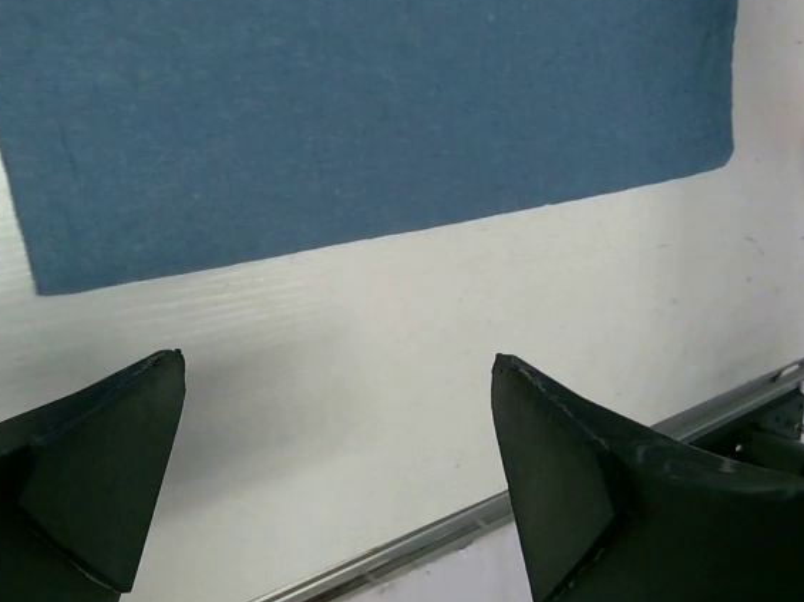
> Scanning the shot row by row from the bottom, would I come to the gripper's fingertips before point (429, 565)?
No.
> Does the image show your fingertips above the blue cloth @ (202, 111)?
No.
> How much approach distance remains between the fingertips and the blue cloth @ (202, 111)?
15.2cm in the pointing direction.
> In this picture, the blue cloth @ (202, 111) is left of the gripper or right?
Looks like left.
